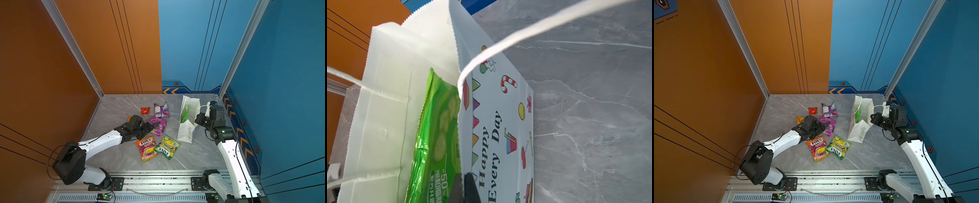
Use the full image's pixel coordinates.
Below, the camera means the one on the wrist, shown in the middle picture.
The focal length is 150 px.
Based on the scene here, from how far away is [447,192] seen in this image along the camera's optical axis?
0.614 feet

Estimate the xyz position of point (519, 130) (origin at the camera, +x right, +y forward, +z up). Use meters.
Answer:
(0.038, 0.218, -0.036)

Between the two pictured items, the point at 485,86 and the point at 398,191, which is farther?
the point at 398,191

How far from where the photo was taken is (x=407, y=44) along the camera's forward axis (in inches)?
6.24

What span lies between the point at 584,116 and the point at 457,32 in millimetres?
301

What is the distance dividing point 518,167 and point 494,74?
117 mm

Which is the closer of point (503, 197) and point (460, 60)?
point (460, 60)

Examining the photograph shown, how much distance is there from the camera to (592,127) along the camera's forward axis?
0.31 meters

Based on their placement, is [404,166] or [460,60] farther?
[404,166]

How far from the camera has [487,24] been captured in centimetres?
47.3

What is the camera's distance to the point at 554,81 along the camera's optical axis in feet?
1.17

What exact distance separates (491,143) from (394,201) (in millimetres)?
135

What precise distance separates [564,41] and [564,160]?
0.781ft

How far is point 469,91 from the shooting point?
115 millimetres

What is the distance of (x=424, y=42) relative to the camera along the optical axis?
0.503ft

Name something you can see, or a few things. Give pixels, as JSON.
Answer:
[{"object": "green chip bag", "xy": [436, 150]}, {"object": "white cord handle", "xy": [558, 15]}]

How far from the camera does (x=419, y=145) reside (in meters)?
0.17

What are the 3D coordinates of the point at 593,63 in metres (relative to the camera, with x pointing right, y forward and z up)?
(0.202, 0.343, 0.072)
